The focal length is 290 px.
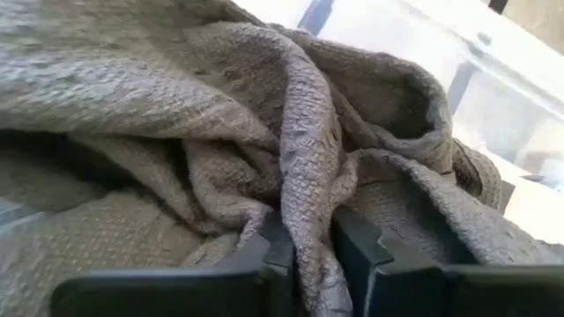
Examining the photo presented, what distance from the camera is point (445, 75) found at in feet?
0.799

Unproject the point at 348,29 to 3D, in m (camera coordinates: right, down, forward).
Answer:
(0.049, -0.103, 0.227)

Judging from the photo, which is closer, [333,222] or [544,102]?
[333,222]

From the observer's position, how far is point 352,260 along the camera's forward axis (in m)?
0.070

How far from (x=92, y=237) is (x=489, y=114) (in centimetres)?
29.7

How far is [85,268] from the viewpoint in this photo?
9.0 centimetres

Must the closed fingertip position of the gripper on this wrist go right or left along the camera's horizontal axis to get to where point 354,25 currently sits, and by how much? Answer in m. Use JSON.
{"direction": "right", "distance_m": 0.044}

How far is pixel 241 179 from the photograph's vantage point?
0.108 metres

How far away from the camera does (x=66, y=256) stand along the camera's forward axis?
0.089 metres

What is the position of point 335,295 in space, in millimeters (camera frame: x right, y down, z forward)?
(12, 33, 69)

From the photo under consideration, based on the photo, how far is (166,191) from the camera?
105 mm

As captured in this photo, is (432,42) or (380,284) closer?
(380,284)

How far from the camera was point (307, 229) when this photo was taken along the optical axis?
0.247 ft

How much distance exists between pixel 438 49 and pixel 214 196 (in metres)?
0.233

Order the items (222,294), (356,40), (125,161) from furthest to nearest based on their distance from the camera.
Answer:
(356,40) → (125,161) → (222,294)

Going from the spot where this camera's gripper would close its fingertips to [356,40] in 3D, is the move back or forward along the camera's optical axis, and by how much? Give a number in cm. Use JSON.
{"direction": "forward", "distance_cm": 11.8}

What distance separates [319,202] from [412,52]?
20.9 cm

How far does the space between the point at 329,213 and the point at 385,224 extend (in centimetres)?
3.8

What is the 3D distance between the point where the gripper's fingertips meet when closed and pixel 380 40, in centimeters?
18.1

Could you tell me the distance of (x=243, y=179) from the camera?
0.108m

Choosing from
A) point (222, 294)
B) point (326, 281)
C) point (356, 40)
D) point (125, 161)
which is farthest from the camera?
point (356, 40)

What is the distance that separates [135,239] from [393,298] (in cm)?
8.5

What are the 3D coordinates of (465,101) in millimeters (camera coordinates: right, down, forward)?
(156, -51, 247)

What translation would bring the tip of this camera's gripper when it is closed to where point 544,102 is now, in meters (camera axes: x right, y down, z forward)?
(0.226, -0.071, 0.152)

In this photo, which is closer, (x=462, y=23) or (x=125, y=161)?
(x=125, y=161)

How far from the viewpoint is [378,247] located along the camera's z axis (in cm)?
6.7

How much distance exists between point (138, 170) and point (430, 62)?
0.783 ft
